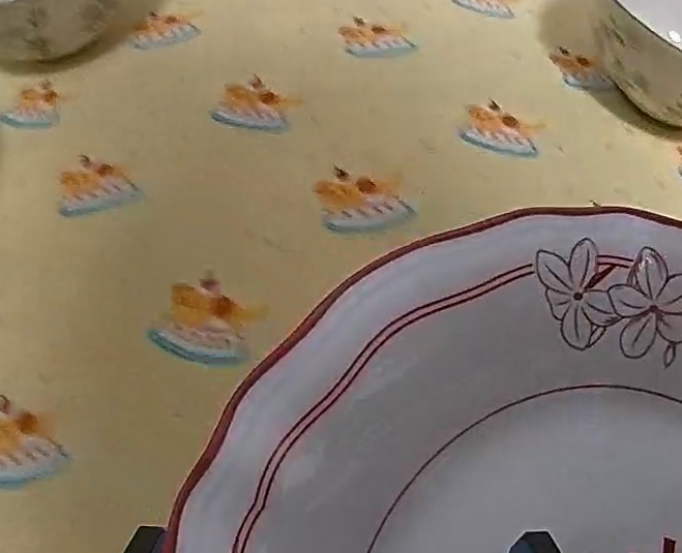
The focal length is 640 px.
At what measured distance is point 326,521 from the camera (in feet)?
0.35

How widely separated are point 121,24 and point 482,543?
331 millimetres

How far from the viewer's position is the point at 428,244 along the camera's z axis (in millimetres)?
124

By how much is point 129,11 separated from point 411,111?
17.9 cm

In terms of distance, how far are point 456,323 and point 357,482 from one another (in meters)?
0.04

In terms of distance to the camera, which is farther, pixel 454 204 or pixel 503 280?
pixel 454 204

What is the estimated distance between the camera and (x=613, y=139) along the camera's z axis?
29.6 centimetres

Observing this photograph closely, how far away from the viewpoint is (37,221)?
0.25m

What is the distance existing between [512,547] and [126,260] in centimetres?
18.5

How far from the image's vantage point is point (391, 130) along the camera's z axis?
287 mm

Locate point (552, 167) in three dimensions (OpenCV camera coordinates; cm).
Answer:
(9.7, -5.2, 28.1)

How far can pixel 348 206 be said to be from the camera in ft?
0.86

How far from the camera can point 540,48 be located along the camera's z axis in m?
0.33

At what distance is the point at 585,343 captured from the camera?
0.13 m

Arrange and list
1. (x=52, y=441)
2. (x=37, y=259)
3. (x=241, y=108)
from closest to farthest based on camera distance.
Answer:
(x=52, y=441)
(x=37, y=259)
(x=241, y=108)

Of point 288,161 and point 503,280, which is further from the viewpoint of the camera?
point 288,161

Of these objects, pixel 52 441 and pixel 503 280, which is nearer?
pixel 503 280

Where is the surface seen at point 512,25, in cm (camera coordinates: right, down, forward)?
(9.8, -14.9, 34.2)

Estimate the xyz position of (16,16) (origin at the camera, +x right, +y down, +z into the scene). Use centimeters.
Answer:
(-14.5, -12.4, 24.6)

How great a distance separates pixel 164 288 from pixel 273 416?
14.4 cm

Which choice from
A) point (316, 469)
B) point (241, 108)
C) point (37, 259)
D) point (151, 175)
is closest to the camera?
point (316, 469)

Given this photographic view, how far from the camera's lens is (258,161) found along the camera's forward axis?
0.27 m

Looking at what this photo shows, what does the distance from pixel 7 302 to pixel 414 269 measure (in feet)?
0.61
